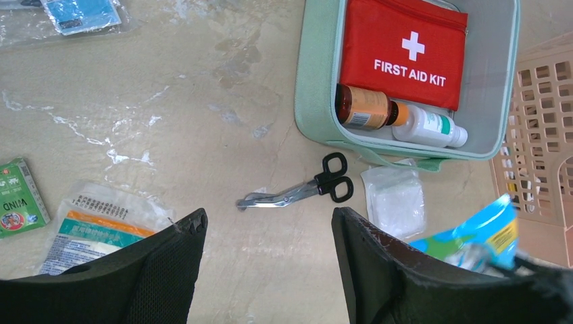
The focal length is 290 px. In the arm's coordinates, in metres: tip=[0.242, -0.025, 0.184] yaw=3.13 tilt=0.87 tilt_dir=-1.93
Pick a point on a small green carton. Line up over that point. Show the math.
Small green carton: at (20, 196)
Going straight down, the gripper lands at: (221, 183)
Gap right in the image ~ -0.164 m
Gap up in the image ~ -0.005 m
Image right, in the arm's axes = (cos(yaw), sin(yaw)) = (cos(3.13), sin(3.13)) = (-1.000, 0.012)
Image up, in the arm's axes = (-sin(yaw), cos(yaw)) = (-0.012, -1.000)
Move = gap right * image right + gap up * image up = -0.164 * (-1.000, 0.012) + (-0.005) * (-0.012, -1.000) = (0.164, 0.003) m
New position = tip + move = (0.242, -0.025) + (0.164, 0.003) = (0.406, -0.022) m
Length of the move = sqrt(0.164**2 + 0.003**2) = 0.164 m
Lined up already (within 0.02 m)? 0.164 >= 0.02, so no
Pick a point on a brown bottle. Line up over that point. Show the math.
Brown bottle: at (361, 108)
Going straight down, the gripper lands at: (221, 183)
Gap right in the image ~ 0.138 m
Gap up in the image ~ 0.082 m
Image right, in the arm's axes = (cos(yaw), sin(yaw)) = (cos(3.13), sin(3.13)) = (-1.000, 0.012)
Image up, in the arm's axes = (-sin(yaw), cos(yaw)) = (-0.012, -1.000)
Move = gap right * image right + gap up * image up = 0.138 * (-1.000, 0.012) + 0.082 * (-0.012, -1.000) = (-0.139, -0.080) m
New position = tip + move = (0.242, -0.025) + (-0.139, -0.080) = (0.103, -0.105) m
Length of the move = sqrt((-0.139)**2 + (-0.080)**2) = 0.160 m
Lined up already (within 0.02 m)? 0.160 >= 0.02, so no
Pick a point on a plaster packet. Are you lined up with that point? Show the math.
Plaster packet: at (94, 225)
Going straight down, the gripper lands at: (221, 183)
Gap right in the image ~ -0.116 m
Gap up in the image ~ -0.035 m
Image right, in the arm's axes = (cos(yaw), sin(yaw)) = (cos(3.13), sin(3.13)) = (-1.000, 0.012)
Image up, in the arm's axes = (-sin(yaw), cos(yaw)) = (-0.012, -1.000)
Move = gap right * image right + gap up * image up = -0.116 * (-1.000, 0.012) + (-0.035) * (-0.012, -1.000) = (0.116, 0.034) m
New position = tip + move = (0.242, -0.025) + (0.116, 0.034) = (0.358, 0.009) m
Length of the move = sqrt(0.116**2 + 0.034**2) = 0.121 m
Lined up (within 0.02 m)? 0.121 >= 0.02, so no
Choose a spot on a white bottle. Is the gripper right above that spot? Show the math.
White bottle: at (425, 126)
Going straight down, the gripper lands at: (221, 183)
Gap right in the image ~ 0.230 m
Gap up in the image ~ 0.067 m
Image right, in the arm's axes = (cos(yaw), sin(yaw)) = (cos(3.13), sin(3.13)) = (-1.000, 0.012)
Image up, in the arm's axes = (-sin(yaw), cos(yaw)) = (-0.012, -1.000)
Move = gap right * image right + gap up * image up = 0.230 * (-1.000, 0.012) + 0.067 * (-0.012, -1.000) = (-0.231, -0.064) m
New position = tip + move = (0.242, -0.025) + (-0.231, -0.064) = (0.011, -0.089) m
Length of the move = sqrt((-0.231)**2 + (-0.064)**2) = 0.240 m
Lined up (within 0.02 m)? 0.240 >= 0.02, so no
